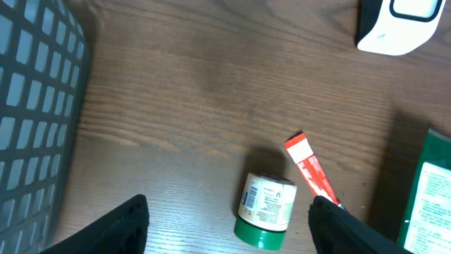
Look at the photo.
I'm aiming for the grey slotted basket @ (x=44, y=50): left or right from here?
Left
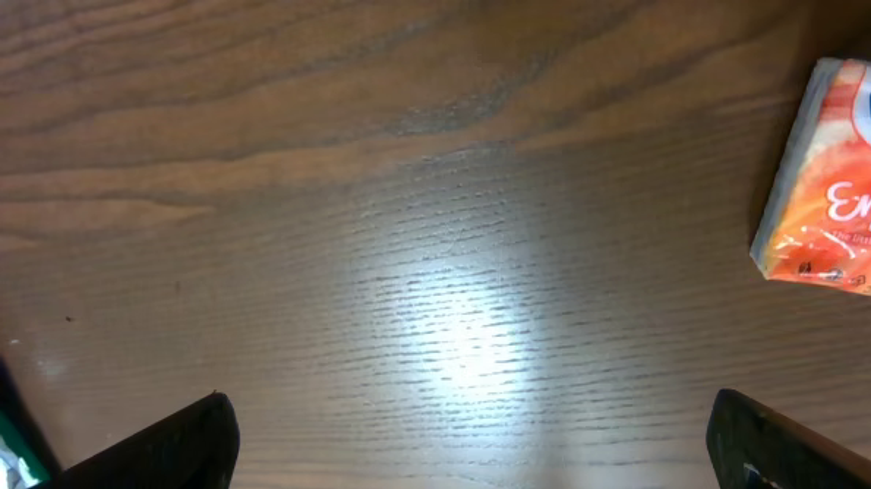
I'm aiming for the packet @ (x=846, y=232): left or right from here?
Right
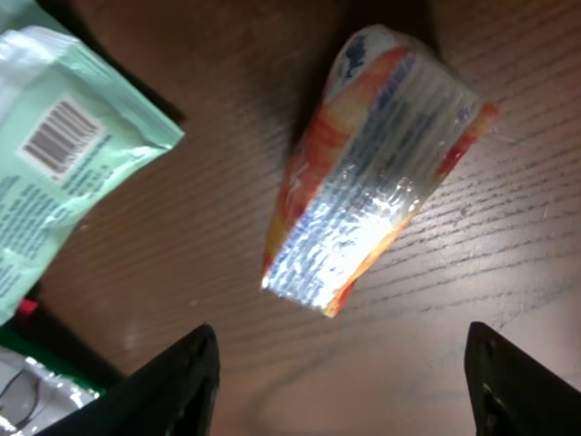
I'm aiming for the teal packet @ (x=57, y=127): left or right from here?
Left
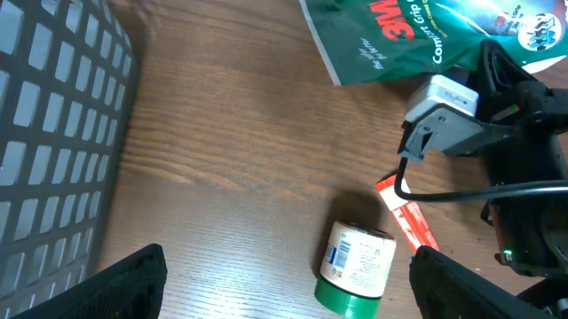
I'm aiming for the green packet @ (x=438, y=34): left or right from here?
Right
